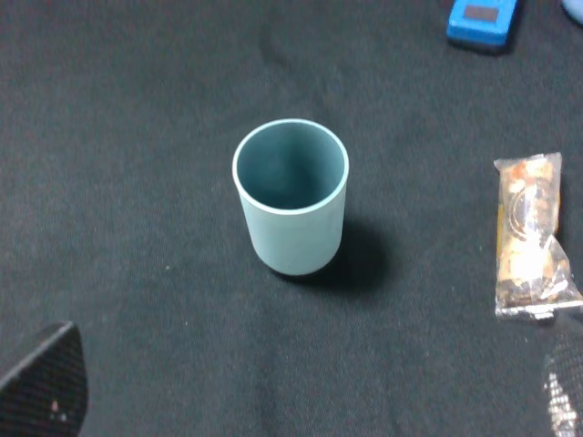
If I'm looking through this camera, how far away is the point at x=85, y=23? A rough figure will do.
Its depth is about 55 cm.
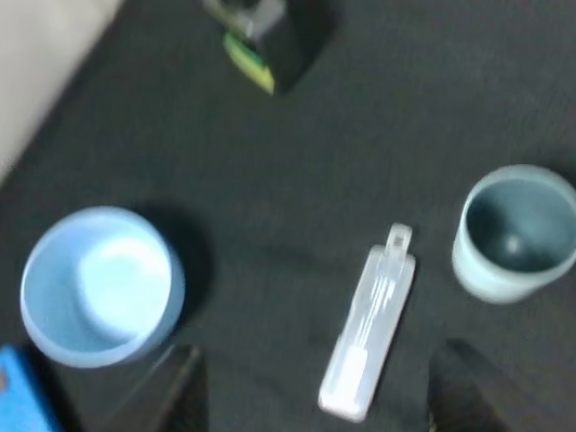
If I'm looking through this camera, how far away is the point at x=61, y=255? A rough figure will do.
Its depth is about 50 cm.
